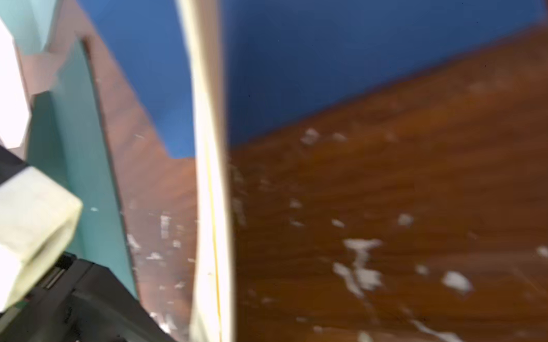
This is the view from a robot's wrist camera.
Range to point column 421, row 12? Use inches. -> 4.2 inches.
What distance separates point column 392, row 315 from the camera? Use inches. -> 4.5 inches.
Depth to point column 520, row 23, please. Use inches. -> 3.7 inches.
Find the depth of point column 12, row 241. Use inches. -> 3.4 inches.
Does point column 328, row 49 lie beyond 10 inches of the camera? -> Nope.
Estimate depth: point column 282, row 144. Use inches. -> 5.6 inches.
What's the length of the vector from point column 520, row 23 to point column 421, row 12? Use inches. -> 0.9 inches.
